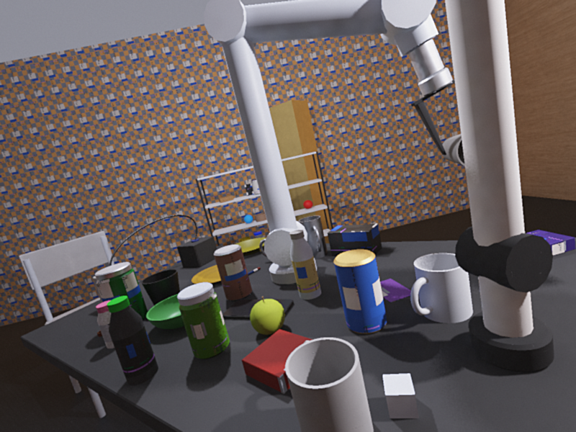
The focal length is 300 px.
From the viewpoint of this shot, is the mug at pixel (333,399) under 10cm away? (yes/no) No.
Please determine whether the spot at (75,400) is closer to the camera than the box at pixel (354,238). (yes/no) No.
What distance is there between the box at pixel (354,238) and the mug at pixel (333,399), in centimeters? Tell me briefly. Around 56.1cm, point to point.
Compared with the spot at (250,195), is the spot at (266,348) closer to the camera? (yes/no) Yes.
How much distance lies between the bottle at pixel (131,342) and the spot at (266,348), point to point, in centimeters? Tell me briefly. The distance is about 21.5cm.
